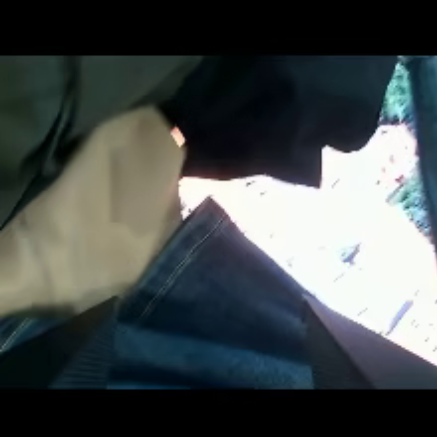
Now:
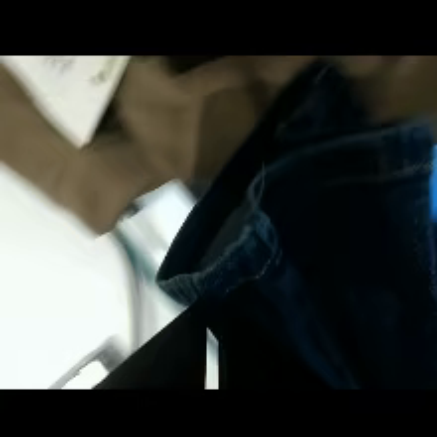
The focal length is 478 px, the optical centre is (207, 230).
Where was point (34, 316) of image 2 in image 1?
out of view
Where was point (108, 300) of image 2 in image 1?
out of view
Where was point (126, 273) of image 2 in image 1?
out of view
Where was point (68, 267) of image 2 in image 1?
out of view
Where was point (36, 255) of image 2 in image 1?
out of view
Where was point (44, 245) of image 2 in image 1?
out of view
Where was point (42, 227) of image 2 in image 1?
out of view
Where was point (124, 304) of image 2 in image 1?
out of view
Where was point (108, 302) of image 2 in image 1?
out of view
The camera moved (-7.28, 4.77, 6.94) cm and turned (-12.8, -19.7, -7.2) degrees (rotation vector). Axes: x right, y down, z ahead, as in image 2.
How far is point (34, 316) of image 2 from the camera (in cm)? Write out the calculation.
In image 1: out of view, so can't triangulate
Depth ≈ 31.7 cm
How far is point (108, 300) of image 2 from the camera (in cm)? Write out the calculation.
In image 1: out of view, so can't triangulate
Depth ≈ 30.4 cm
